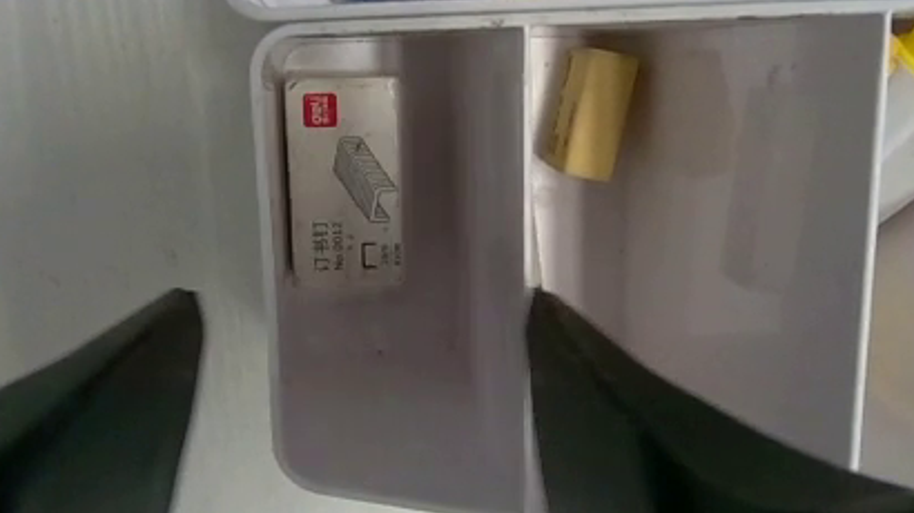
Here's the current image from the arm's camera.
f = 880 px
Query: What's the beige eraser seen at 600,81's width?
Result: I'd say 1.7 centimeters.
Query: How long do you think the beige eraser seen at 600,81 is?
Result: 3.1 centimeters end to end.
